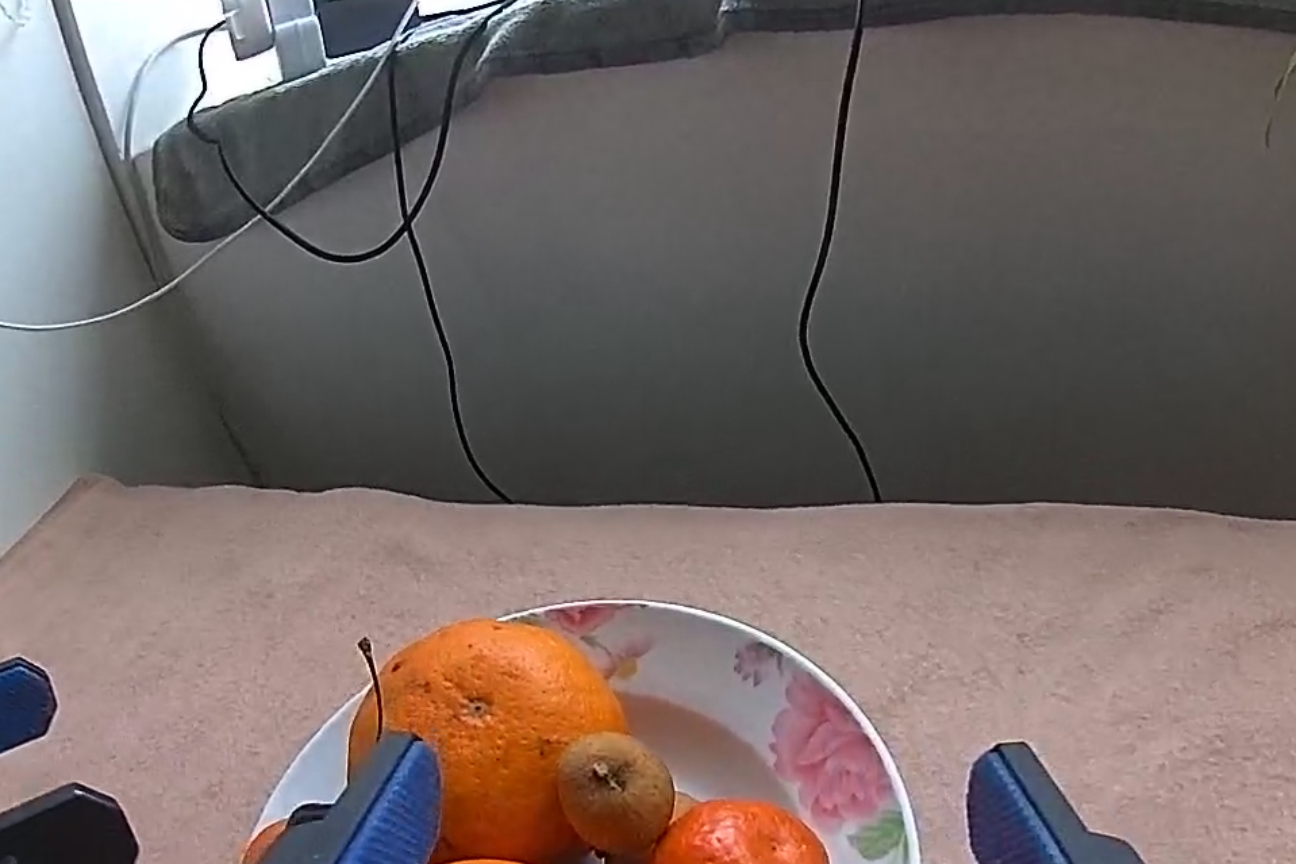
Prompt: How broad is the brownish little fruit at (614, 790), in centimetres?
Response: 2.9 centimetres

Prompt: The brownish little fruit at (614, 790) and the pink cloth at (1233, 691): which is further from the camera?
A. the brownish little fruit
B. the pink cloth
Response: B

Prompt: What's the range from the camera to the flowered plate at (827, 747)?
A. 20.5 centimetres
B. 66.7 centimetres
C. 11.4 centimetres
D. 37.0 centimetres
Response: A

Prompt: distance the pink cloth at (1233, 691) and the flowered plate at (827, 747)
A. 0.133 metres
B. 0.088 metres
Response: A

